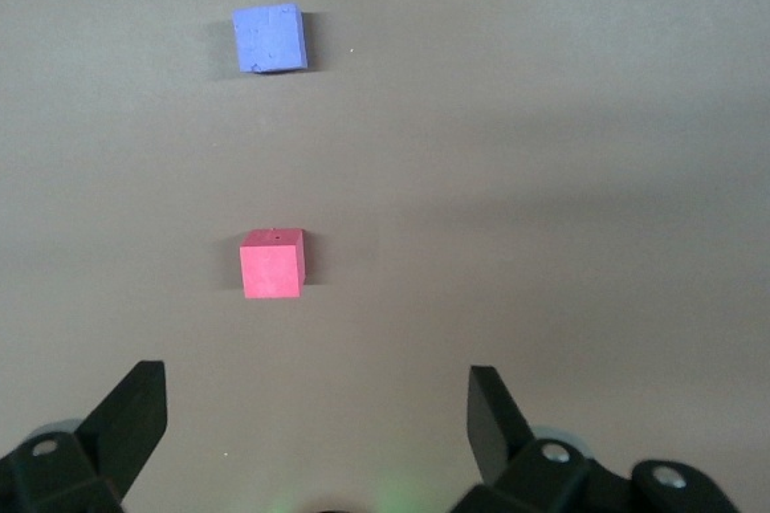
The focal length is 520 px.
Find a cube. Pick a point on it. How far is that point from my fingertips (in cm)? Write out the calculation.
Where the fingertips would meet: pixel (317, 394), depth: about 16.4 cm
Cube: pixel (271, 32), depth: about 49.4 cm
Forward = object depth - fingertip depth = 49.4 - 16.4 = 33.0 cm
Right of the fingertips: about -6.6 cm
Down from the fingertips: about -22.4 cm
Total distance = sqrt(forward^2 + right^2 + down^2) = sqrt(33.0^2 + (-6.6)^2 + (-22.4)^2) = 40.4 cm
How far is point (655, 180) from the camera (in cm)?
57.5
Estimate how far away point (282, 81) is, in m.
0.557
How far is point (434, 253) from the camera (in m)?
0.599
